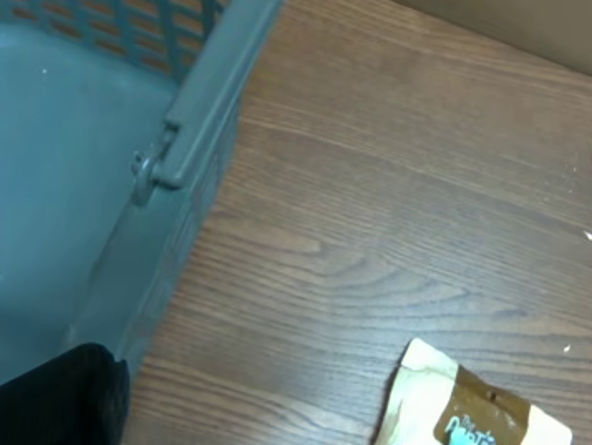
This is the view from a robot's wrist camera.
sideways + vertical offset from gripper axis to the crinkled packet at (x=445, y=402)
Right: 5.1 cm; down: 26.1 cm.
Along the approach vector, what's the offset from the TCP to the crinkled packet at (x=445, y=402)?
22.9 cm.
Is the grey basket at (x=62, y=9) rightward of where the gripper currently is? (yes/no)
No.
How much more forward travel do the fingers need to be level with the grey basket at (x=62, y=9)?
33.2 cm.
